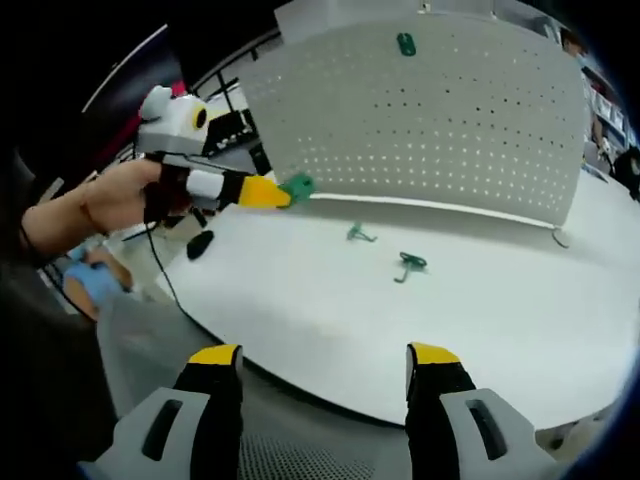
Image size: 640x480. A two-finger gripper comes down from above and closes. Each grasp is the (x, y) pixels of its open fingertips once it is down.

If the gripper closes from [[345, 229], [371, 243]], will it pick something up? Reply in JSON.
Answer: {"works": true}

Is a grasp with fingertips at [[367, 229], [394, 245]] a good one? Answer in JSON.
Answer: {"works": false, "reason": "misses"}

